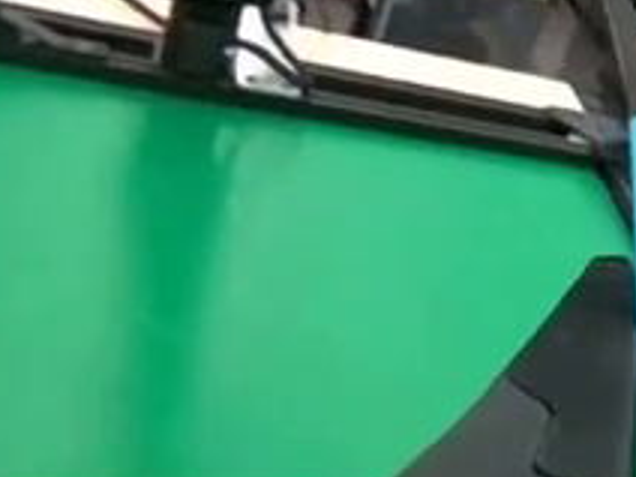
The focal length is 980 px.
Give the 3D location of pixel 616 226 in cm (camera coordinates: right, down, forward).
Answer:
(25.0, -0.8, 79.5)

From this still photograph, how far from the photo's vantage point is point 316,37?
93.8 cm

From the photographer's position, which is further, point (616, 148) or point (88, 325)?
point (616, 148)

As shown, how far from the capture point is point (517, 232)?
751 mm

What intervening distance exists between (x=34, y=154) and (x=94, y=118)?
0.067 meters

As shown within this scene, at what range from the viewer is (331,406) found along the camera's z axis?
56.2 centimetres

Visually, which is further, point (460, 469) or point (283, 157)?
point (283, 157)

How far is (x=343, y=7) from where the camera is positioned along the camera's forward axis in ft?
9.160

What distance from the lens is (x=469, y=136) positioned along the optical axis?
33.09 inches

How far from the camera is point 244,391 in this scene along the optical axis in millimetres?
560

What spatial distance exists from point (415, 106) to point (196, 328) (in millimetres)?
353

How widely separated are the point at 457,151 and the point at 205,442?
39.2cm

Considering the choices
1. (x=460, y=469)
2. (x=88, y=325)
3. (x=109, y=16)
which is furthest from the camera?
(x=109, y=16)

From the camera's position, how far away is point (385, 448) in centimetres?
54.5

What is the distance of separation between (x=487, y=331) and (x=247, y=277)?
0.157 metres

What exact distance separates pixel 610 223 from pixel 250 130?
302 millimetres

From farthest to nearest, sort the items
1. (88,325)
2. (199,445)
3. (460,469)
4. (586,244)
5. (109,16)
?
(109,16) > (586,244) > (88,325) > (199,445) > (460,469)

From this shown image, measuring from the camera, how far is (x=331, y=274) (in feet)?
2.167

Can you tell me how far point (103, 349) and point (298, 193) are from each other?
0.687 ft

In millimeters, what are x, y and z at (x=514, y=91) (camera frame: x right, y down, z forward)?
(191, -143, 933)

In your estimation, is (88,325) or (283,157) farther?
(283,157)

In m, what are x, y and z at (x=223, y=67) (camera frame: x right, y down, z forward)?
(-0.072, -0.137, 0.799)

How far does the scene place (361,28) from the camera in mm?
2668
